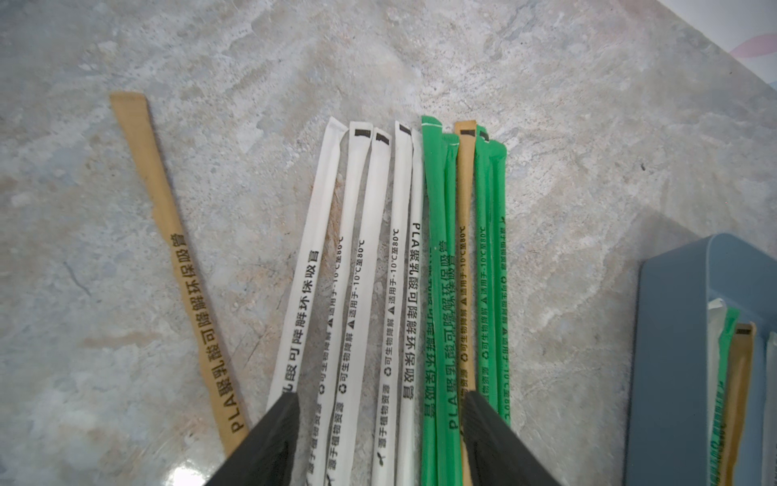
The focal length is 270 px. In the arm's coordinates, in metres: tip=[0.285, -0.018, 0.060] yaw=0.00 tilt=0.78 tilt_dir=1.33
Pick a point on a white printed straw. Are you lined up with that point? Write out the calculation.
White printed straw: at (360, 304)
Where the gripper would land if lowered vertically: (363, 379)
Offset right in the picture ≈ -0.002 m
Offset up in the picture ≈ 0.034 m
Picture right, in the arm's axes = (cos(yaw), sin(yaw)) = (cos(0.00), sin(0.00)) = (1.000, 0.000)
Picture up, in the arm's axes = (-sin(yaw), cos(yaw)) = (0.000, 1.000)
Move = offset right * picture right + offset up * picture up = -0.002 * (1.000, 0.000) + 0.034 * (0.000, 1.000) = (-0.002, 0.034) m
Goal = tip + move = (0.285, -0.018) + (-0.002, 0.034) = (0.283, 0.016) m
Distance to move = sqrt((-0.002)^2 + 0.034^2) = 0.034 m
Lined up (within 0.02 m)? 0.034 >= 0.02, so no
